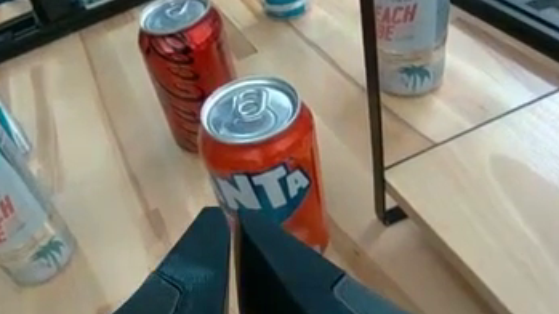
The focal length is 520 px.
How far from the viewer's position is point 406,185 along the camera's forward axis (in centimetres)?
32.8

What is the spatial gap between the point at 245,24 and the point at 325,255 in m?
0.312

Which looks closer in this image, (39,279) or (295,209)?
(295,209)

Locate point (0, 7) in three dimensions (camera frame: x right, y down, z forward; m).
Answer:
(-0.432, -0.234, 0.745)

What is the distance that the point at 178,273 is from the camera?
7.4 centimetres

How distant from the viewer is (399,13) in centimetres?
39.7

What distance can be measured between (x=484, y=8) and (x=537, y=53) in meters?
0.070

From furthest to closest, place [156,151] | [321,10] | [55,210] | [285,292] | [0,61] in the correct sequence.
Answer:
[0,61] > [321,10] > [156,151] > [55,210] > [285,292]

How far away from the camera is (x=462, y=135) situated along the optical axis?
1.152 feet

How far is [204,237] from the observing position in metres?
0.088

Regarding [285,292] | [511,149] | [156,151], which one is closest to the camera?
[285,292]

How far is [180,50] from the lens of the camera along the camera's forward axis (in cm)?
36.0

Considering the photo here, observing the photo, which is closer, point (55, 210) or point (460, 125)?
point (55, 210)

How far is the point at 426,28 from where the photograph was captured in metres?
0.406

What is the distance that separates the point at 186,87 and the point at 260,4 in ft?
0.854

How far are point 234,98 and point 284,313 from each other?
226 millimetres

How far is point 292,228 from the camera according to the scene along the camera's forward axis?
0.305 metres

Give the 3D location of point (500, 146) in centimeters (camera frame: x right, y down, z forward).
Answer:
(13.1, -0.7, 34.0)

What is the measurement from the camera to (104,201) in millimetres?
416

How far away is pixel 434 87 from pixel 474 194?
0.157m

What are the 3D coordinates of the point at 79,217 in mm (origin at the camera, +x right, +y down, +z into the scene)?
(-164, 49, 408)

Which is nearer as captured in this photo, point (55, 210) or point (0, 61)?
point (55, 210)

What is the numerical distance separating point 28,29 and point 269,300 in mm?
675
